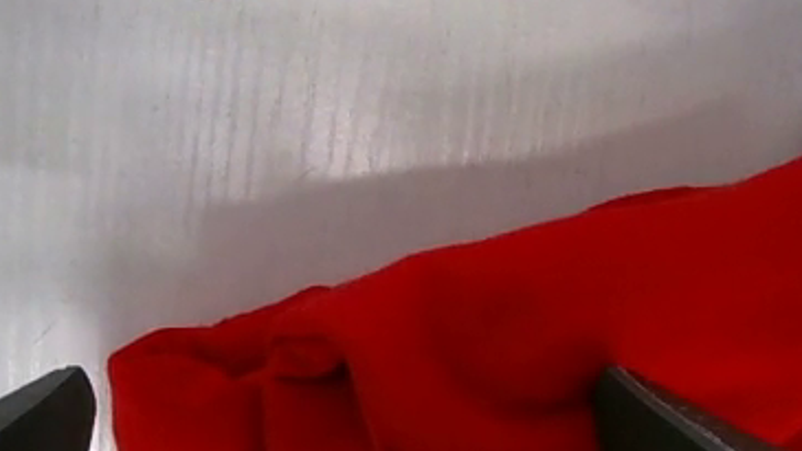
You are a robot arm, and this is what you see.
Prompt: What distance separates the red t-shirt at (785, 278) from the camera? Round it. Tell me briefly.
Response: The estimated depth of the red t-shirt at (785, 278) from the camera is 6 in.

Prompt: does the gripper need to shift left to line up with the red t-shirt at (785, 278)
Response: no

